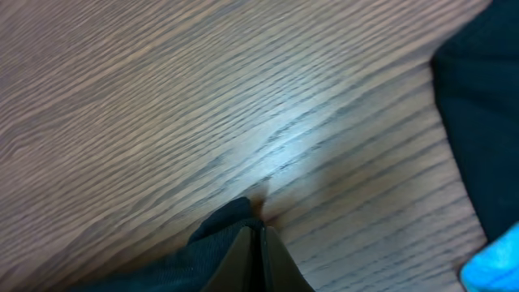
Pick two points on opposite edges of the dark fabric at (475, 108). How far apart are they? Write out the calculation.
True span ≈ 10.2 cm
Opposite edges: (475, 19), (475, 210)
Span in pixels = 210 - 19 = 191 px
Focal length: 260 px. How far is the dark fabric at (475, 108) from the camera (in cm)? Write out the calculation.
Distance from the camera = focal length · true span / span in pixels = 260 · 10.2 / 191 = 13.9 cm
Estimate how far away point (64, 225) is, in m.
0.196
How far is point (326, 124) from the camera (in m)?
0.157
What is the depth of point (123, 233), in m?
0.185
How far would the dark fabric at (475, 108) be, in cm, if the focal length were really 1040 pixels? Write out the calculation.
Distance from the camera = focal length · true span / span in pixels = 1040 · 10.2 / 191 = 55.5 cm
